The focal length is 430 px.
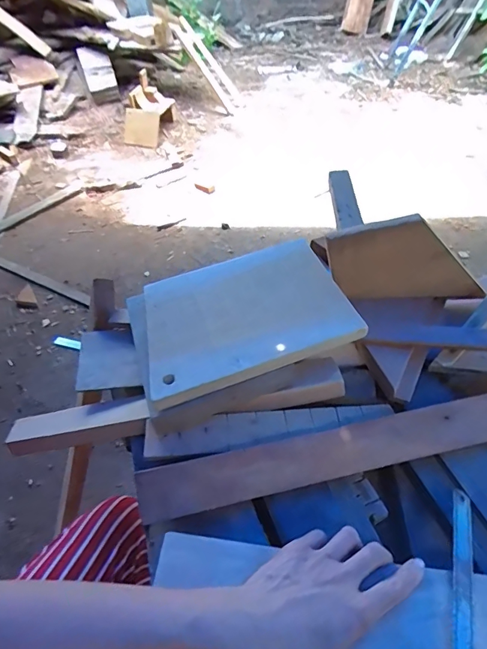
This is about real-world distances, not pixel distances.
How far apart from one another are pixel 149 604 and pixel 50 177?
8.007 feet

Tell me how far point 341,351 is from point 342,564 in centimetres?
25.8

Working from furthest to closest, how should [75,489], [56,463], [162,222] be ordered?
1. [162,222]
2. [56,463]
3. [75,489]

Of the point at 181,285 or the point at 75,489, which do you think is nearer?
the point at 181,285

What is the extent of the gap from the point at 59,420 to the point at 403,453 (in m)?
0.402

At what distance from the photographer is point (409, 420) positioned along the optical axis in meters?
0.469

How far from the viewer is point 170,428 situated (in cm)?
47.2

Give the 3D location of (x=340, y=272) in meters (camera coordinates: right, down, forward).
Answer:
(0.132, -0.071, 0.578)

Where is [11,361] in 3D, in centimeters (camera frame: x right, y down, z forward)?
(-77.9, 12.4, 143.3)

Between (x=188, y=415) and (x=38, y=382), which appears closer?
(x=188, y=415)

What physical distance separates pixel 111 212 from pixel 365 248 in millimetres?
1753

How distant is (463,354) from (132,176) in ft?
6.902

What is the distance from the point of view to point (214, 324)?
49.4 cm

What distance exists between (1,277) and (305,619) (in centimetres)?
180.9

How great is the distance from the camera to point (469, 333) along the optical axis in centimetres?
54.3

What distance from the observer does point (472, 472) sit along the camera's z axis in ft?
1.492

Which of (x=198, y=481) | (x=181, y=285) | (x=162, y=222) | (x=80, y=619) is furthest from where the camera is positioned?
(x=162, y=222)

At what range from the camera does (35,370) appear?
1397 mm

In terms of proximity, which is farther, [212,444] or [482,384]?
[482,384]

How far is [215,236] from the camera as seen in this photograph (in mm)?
1933

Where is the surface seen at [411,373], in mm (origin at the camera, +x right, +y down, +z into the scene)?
(206, 60, 522)

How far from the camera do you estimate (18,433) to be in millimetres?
510

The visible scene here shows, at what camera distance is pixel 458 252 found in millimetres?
1844
